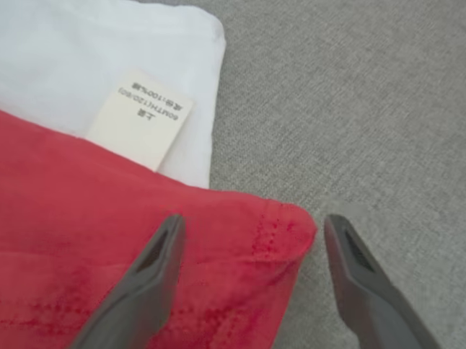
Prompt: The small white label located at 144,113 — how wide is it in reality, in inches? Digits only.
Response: 1.1

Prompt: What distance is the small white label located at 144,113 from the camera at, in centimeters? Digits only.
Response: 12.9

